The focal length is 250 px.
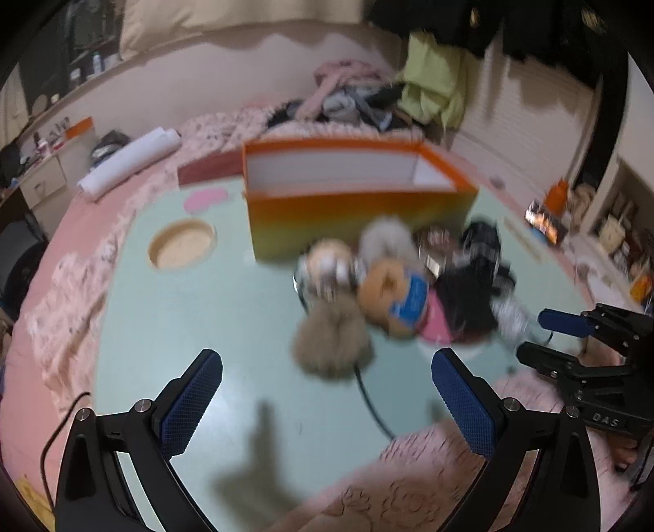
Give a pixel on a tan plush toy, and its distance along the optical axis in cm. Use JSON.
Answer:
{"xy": [393, 298], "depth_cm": 21.3}

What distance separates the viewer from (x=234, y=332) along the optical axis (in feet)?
0.652

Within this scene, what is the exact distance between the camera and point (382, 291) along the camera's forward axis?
216 mm

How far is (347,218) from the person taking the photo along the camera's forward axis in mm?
254

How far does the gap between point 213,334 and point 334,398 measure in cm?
11.3

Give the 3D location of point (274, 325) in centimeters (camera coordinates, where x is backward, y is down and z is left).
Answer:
(-20.8, 4.6, 4.3)

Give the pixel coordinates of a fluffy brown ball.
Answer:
(331, 344)

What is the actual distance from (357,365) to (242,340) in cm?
9.6

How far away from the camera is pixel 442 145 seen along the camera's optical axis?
39.31 inches

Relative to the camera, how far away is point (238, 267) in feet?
0.808

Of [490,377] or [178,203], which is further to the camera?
[178,203]

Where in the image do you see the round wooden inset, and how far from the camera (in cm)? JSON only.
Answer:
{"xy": [182, 249], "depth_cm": 25.5}

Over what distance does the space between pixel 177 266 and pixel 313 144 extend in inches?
9.12

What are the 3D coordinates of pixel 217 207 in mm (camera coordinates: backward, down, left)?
(-308, -85, 144)

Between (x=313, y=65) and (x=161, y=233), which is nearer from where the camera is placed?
(x=161, y=233)

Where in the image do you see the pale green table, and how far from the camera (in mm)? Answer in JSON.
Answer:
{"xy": [172, 327], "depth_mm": 192}

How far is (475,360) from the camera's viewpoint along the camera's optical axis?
200 millimetres

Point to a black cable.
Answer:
(369, 404)

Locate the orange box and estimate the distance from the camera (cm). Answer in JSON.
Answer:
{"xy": [356, 216], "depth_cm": 25.7}

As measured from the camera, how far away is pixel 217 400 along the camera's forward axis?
0.523 feet

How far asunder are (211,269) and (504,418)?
10.25 inches

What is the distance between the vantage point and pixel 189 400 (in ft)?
0.245

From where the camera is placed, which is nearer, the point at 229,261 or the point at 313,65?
the point at 229,261
